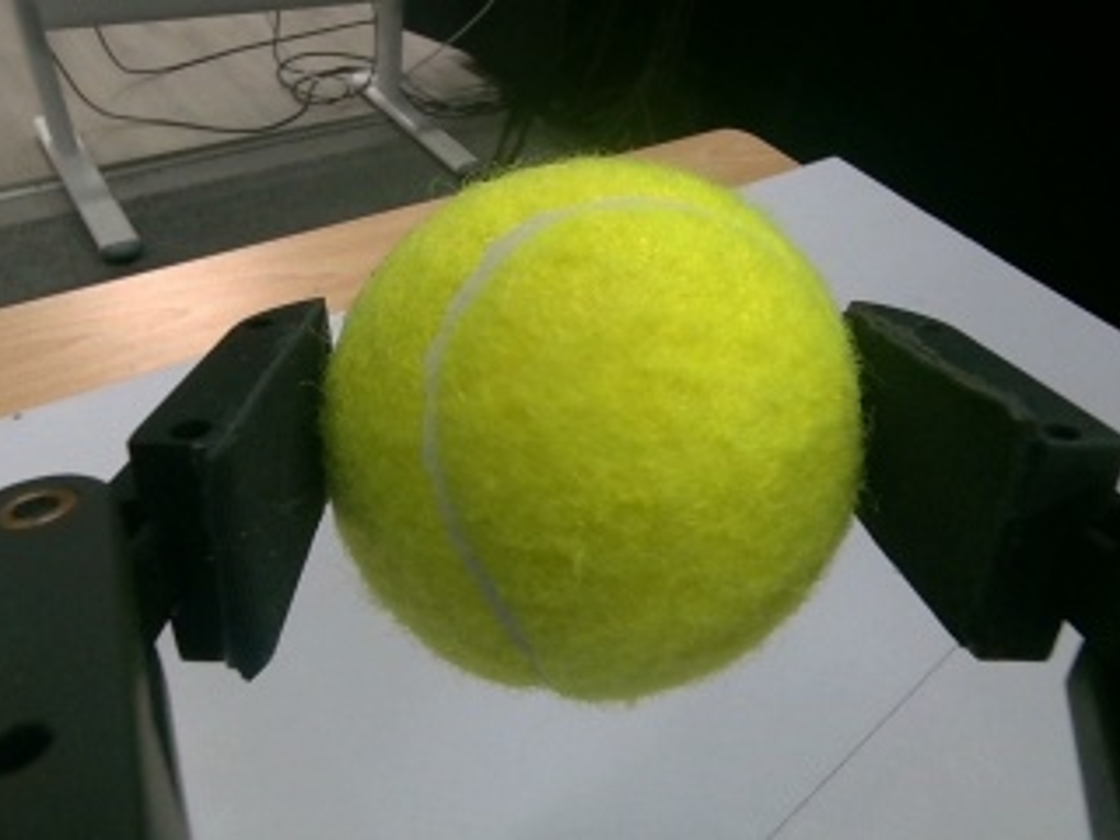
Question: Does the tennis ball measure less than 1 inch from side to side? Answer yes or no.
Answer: No

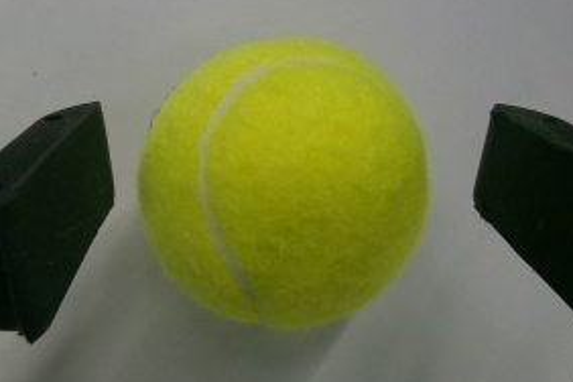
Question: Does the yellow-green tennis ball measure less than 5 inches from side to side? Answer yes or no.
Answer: Yes

